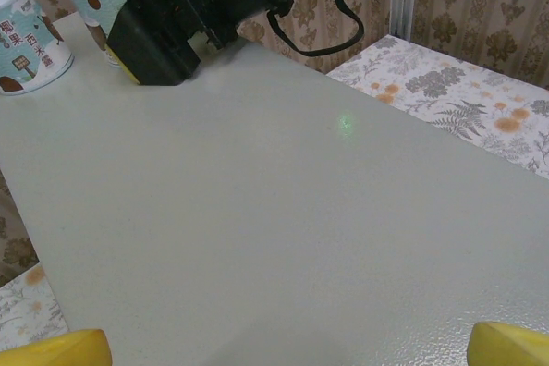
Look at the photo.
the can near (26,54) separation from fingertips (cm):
33.4
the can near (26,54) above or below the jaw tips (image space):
above
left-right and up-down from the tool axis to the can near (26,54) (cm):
21.2 left and 6.1 up
